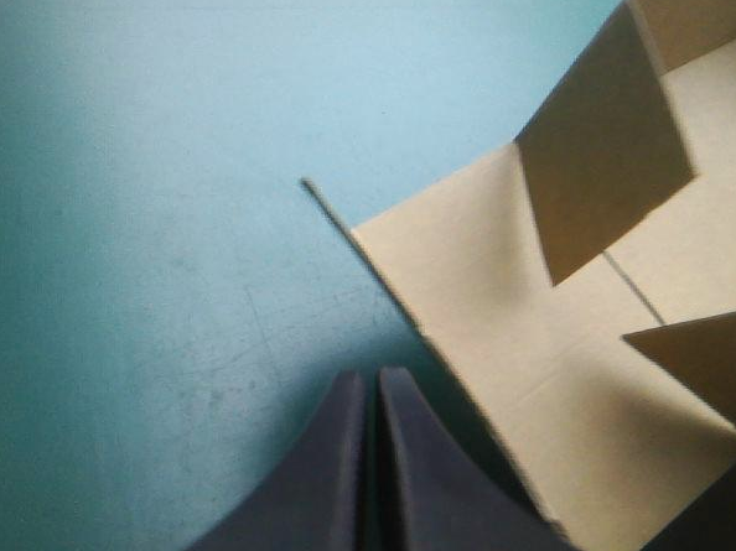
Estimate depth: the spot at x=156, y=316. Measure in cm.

Around 33.6 cm.

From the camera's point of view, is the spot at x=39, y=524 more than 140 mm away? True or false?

True.

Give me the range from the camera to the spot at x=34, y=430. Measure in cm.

Around 29.0 cm.

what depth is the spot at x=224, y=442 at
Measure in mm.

Around 306 mm.

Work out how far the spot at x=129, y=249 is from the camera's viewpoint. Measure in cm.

Around 35.6 cm.

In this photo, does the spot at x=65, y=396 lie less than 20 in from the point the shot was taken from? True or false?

True.

